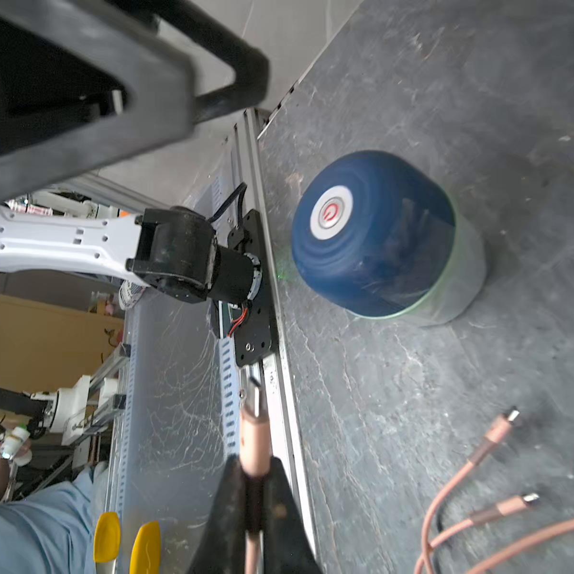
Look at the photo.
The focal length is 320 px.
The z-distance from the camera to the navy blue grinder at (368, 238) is 0.161 m.
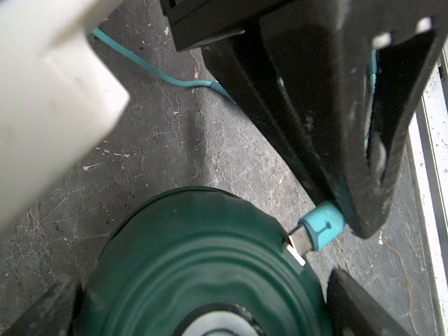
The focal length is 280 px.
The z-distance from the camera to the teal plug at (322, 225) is 0.091 m.
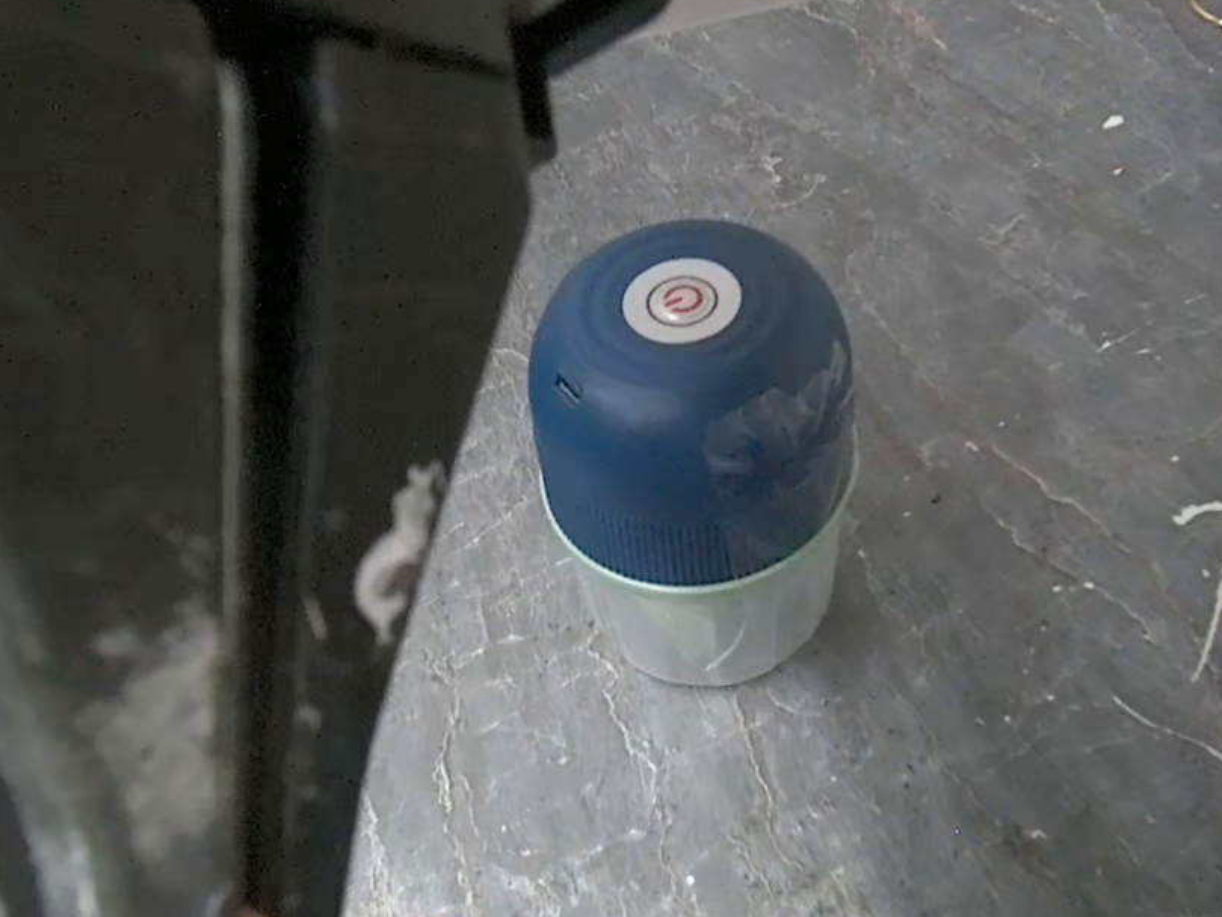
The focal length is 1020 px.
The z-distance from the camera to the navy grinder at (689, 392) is 0.235 m.
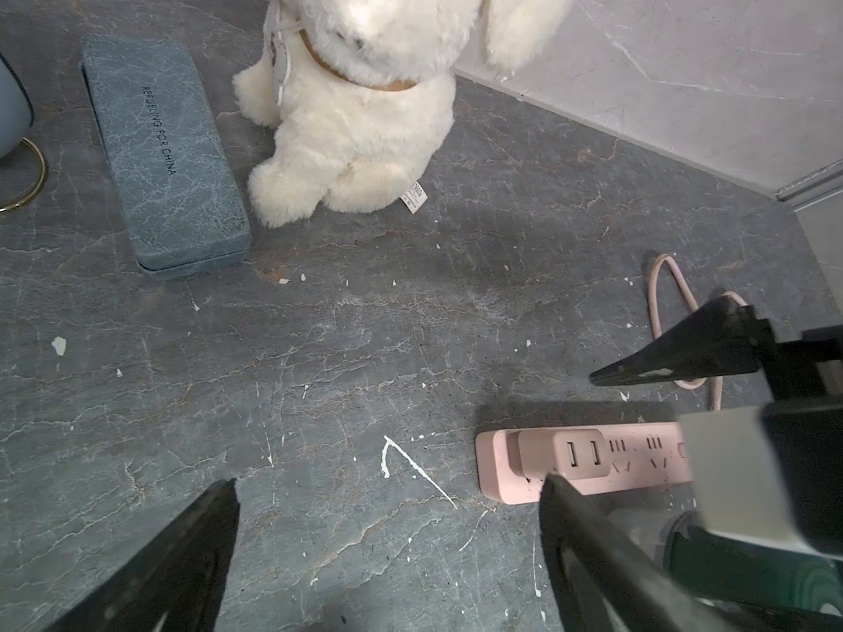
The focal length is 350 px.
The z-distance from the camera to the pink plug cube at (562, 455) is 0.207 m.
